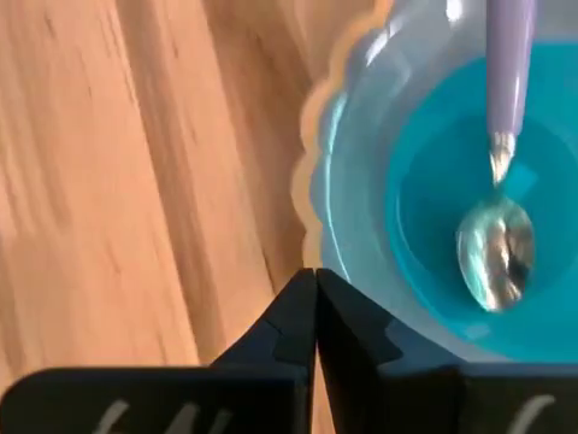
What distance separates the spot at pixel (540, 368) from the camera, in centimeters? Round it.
Approximately 4 centimeters.
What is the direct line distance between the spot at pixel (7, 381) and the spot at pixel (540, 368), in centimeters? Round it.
Approximately 26 centimeters.
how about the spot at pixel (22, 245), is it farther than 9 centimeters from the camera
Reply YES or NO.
YES.
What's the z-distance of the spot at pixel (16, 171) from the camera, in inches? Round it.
Approximately 8 inches.
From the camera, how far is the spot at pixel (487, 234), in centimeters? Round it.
Approximately 19 centimeters.
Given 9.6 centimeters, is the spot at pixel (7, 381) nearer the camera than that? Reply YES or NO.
NO.
